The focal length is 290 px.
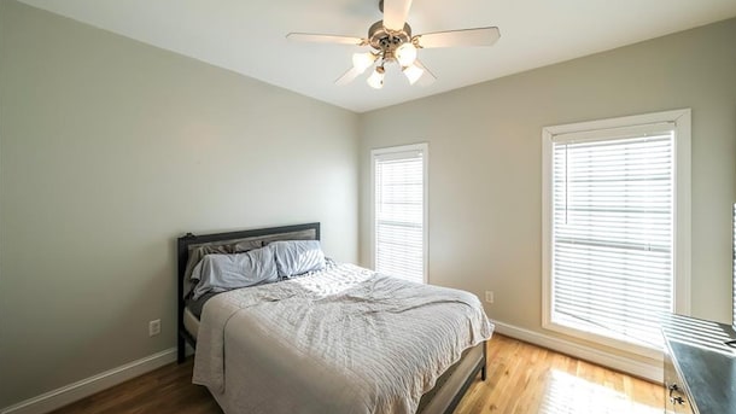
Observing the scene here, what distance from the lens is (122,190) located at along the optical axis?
2.14 metres

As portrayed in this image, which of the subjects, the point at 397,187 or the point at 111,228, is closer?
the point at 111,228

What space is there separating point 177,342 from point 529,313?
10.4 ft

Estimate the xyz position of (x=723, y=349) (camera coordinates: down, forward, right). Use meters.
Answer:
(0.68, 1.40, 1.69)

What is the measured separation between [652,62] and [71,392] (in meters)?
4.77

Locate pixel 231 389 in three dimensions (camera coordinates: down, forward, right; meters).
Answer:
(1.05, 1.66, -0.79)

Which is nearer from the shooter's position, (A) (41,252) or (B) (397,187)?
(A) (41,252)

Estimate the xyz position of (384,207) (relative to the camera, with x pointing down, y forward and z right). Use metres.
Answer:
(0.00, 3.99, 0.22)

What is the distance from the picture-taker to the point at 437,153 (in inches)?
134

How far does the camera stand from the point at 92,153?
79.2 inches

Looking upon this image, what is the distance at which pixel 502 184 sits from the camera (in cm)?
292

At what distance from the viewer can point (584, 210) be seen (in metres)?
2.53

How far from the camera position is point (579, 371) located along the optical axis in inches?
92.5

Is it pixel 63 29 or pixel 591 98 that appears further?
pixel 591 98

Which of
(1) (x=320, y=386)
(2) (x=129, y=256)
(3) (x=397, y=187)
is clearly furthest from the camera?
(3) (x=397, y=187)

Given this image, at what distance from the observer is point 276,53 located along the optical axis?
7.95 feet

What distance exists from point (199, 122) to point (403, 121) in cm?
228

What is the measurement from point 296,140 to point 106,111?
1.67 meters

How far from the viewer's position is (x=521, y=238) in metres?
2.82

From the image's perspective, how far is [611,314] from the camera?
2.42 m

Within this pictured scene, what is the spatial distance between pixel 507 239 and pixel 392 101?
2.11 meters

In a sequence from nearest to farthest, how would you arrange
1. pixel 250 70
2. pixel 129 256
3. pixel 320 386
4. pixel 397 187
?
pixel 320 386 → pixel 129 256 → pixel 250 70 → pixel 397 187

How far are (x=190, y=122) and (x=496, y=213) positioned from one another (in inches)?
118
